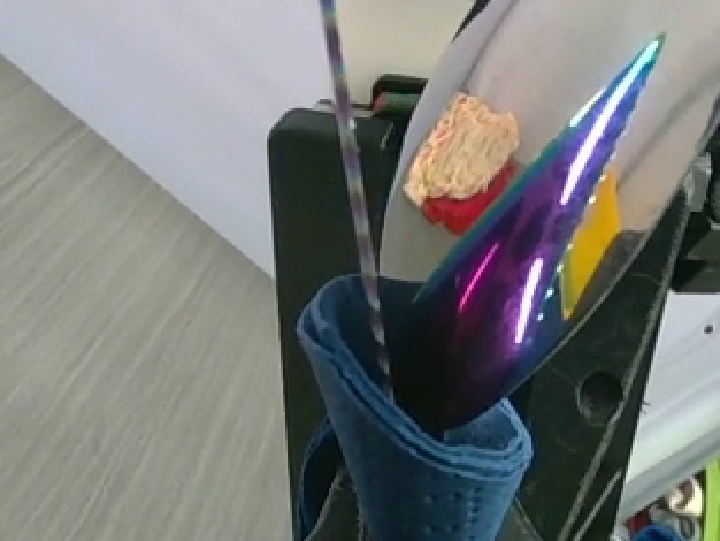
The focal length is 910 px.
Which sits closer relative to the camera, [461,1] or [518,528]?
[518,528]

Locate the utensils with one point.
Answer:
[599,109]

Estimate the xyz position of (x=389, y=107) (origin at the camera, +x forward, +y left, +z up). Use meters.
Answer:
(0.182, -0.006, 0.032)

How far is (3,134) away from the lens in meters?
0.704

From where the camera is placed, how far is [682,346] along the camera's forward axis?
1.775 feet

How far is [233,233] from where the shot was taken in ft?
2.765

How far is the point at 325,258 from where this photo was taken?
0.177 m

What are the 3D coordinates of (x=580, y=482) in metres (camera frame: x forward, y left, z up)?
(0.166, -0.042, -0.040)

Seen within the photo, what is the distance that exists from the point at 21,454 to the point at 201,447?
0.428ft

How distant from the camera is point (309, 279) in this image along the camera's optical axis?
17.9 centimetres

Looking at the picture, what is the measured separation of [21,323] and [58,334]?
0.024 m

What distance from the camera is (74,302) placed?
2.073 feet

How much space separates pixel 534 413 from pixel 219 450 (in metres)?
0.487

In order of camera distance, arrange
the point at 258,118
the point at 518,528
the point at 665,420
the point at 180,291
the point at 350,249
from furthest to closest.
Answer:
the point at 258,118, the point at 180,291, the point at 665,420, the point at 350,249, the point at 518,528

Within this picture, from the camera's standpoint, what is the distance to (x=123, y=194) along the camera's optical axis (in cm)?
75.8

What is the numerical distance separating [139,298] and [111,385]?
0.097m

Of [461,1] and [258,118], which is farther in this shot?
[258,118]

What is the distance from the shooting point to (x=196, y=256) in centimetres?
77.0
